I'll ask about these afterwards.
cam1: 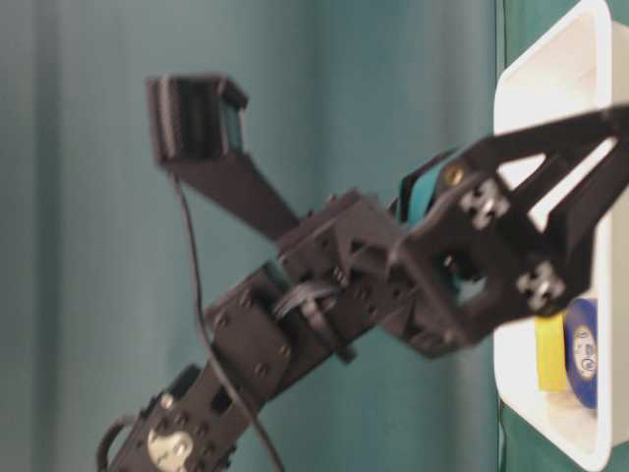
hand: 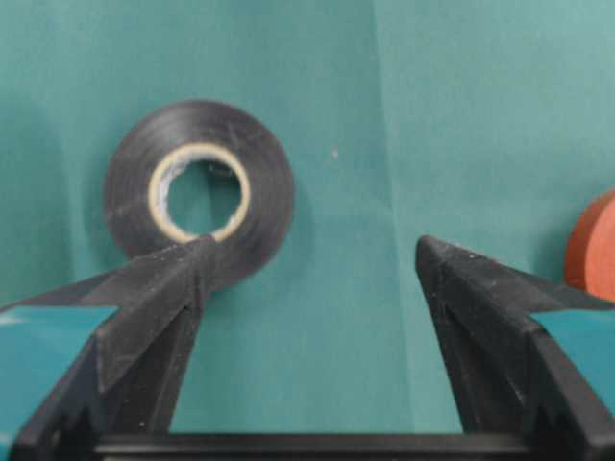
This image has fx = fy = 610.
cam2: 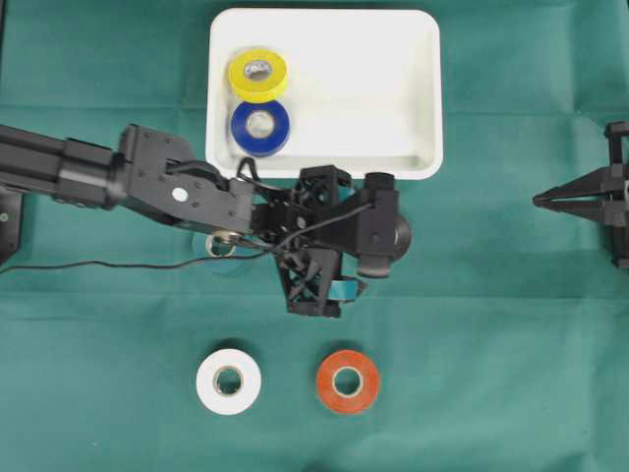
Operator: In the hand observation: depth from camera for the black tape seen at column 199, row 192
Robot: 24.0 cm
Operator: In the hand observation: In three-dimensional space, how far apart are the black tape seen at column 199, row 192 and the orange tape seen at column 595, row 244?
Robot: 15.1 cm
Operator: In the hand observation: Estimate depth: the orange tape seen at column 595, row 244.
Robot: 22.5 cm
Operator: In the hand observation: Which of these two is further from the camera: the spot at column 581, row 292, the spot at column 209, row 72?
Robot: the spot at column 209, row 72
